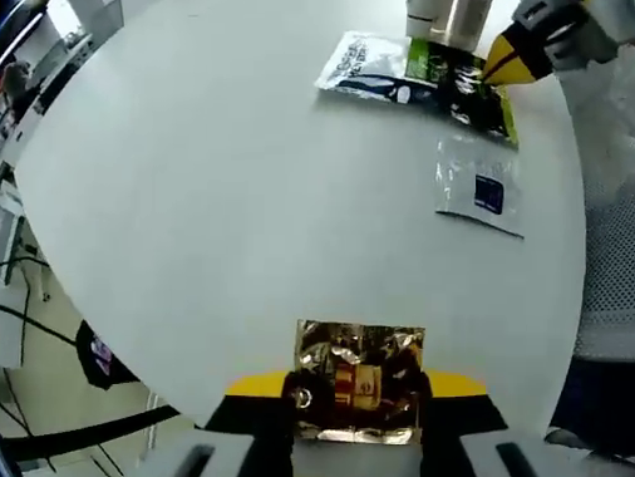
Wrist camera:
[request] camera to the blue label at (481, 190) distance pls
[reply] 14.0cm
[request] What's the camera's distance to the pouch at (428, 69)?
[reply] 17.6cm
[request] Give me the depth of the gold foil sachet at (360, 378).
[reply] 11.3cm
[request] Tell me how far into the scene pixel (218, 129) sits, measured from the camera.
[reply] 18.2cm
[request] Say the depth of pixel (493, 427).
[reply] 5.2cm
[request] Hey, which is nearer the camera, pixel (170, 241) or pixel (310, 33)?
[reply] pixel (170, 241)
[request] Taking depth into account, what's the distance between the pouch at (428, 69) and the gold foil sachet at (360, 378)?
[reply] 23.1cm
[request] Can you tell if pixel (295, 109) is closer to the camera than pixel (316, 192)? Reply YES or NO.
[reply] NO
